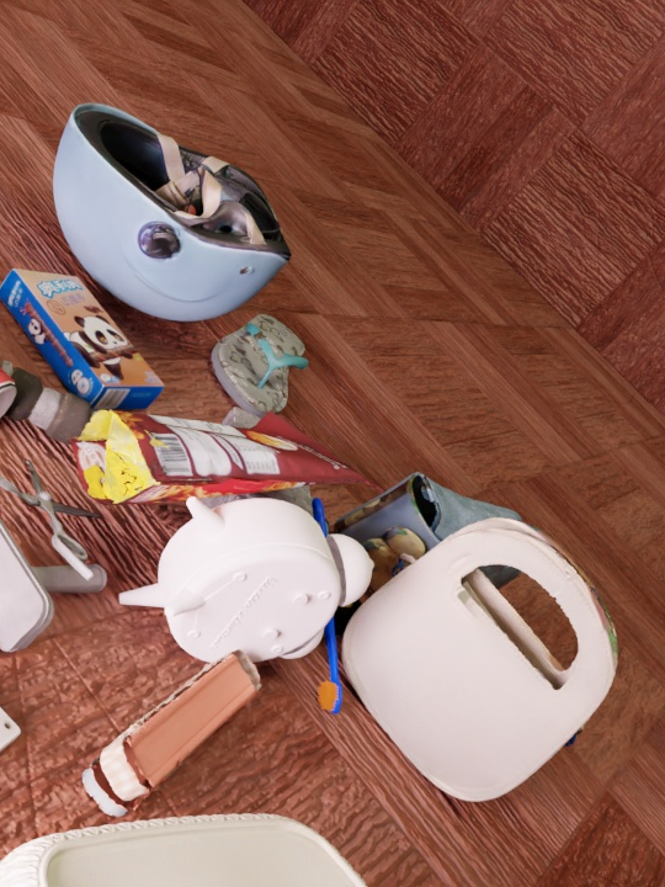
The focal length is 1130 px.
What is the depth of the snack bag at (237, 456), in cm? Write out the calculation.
Edges: (80, 476), (363, 478)
True size ≈ 20.7 cm
Apparent size = √((363 − 80)² + (478 − 476)²) = 283 px
Distance from the camera = focal length × true size / apparent size = 1130 × 20.7 / 283 = 82.7 cm
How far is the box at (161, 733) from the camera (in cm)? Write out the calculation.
Edges: (93, 800), (251, 661)
True size ≈ 13.5 cm
Apparent size = √((251 − 93)² + (800 − 661)²) = 210 px
Distance from the camera = focal length × true size / apparent size = 1130 × 13.5 / 210 = 72.6 cm
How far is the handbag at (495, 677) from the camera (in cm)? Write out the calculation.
Edges: (388, 738), (583, 574)
True size ≈ 20.3 cm
Apparent size = √((583 − 388)² + (738 − 574)²) = 255 px
Distance from the camera = focal length × true size / apparent size = 1130 × 20.3 / 255 = 90.0 cm
